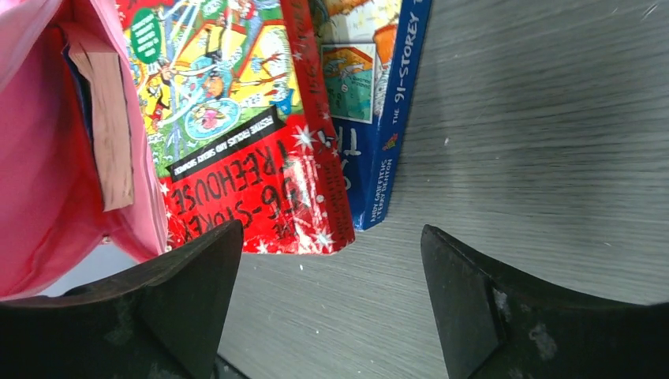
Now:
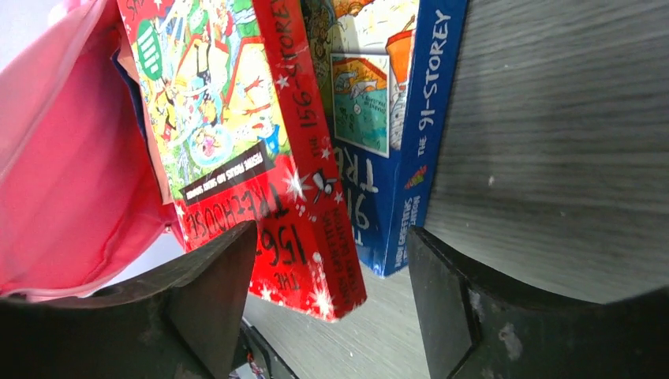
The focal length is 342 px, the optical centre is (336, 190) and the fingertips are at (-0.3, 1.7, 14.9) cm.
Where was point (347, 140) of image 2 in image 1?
[333, 115]
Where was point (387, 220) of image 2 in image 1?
[368, 177]
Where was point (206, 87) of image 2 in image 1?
[214, 65]
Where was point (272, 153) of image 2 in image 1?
[284, 114]
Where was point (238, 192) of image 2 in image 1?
[240, 156]
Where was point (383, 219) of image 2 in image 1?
[364, 176]
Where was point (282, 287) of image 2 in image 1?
[280, 237]
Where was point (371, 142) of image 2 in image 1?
[356, 113]
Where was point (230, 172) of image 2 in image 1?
[232, 140]
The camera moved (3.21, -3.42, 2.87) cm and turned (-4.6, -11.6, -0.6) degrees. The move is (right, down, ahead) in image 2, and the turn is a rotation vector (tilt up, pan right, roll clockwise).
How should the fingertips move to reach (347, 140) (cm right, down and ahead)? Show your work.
Same point in image 1: (333, 115)
Lens distortion: small
With the camera's turn undone = (333, 115) rotated by (4.6, 11.6, 0.6) degrees = (405, 84)
Parallax in x = 405 - 347 = 58 px
Pixels from centre = 405 - 336 = 69 px
Depth = (focal length * move right - pixels from centre * move ahead) / parallax = (342 * 3.21 - 69 * 2.87) / 58 = (1097.82 - 198.03) / 58 = 899.79 / 58 = 15.5 cm
Right of the camera = (x - centre x) * depth / focal length = (347 - 336) * 15.5 / 342 = 0.5 cm
Down from the camera = (y - centre y) * depth / focal length = (140 - 190) * 15.5 / 342 = -2.3 cm
From the fingertips = (right, down, depth) - fingertips = (0.5, -2.3, 15.5) - (-0.3, 1.7, 14.9) = (0.8, -4.0, 0.6) cm
Would the fingertips close on that exact spot? no
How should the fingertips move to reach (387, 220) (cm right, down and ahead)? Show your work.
Same point in image 1: (368, 177)
Lens distortion: small
With the camera's turn undone = (368, 177) rotated by (4.6, 11.6, 0.6) degrees = (441, 149)
Parallax in y = 149 - 220 = -71 px
Pixels from centre = 149 - 190 = -41 px
Depth = (focal length * move down - pixels from centre * move ahead) / parallax = (342 * (-3.42) - (-41) * 2.87) / (-71) = (-1169.64 - (-117.67)) / (-71) = -1051.97 / (-71) = 14.8 cm
Right of the camera = (x - centre x) * depth / focal length = (387 - 336) * 14.8 / 342 = 2.2 cm
Down from the camera = (y - centre y) * depth / focal length = (220 - 190) * 14.8 / 342 = 1.3 cm
From the fingertips = (right, down, depth) - fingertips = (2.2, 1.3, 14.8) - (-0.3, 1.7, 14.9) = (2.5, -0.4, -0.1) cm
Would the fingertips close on that exact spot? maybe
